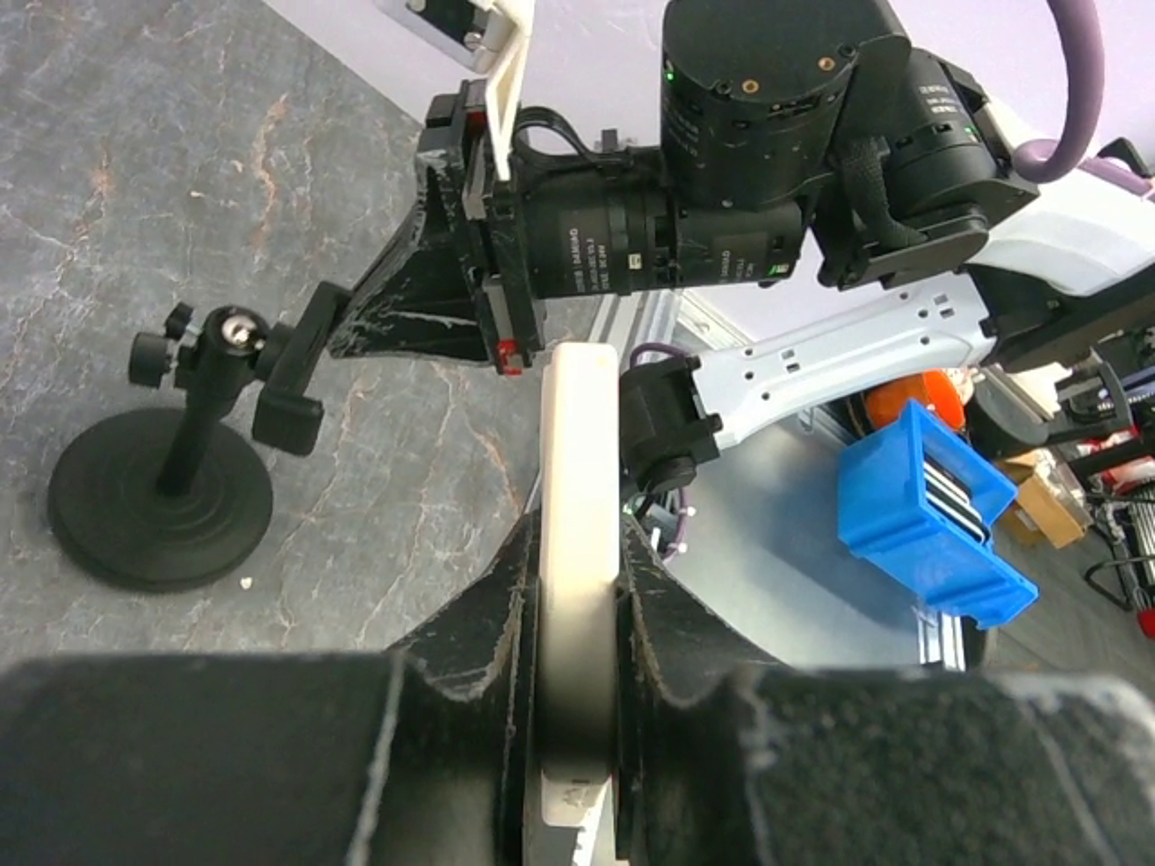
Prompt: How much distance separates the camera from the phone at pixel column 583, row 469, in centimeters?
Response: 11.1cm

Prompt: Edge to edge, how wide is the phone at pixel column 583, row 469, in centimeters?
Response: 1.1cm

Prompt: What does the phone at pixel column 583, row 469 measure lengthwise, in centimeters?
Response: 7.8cm

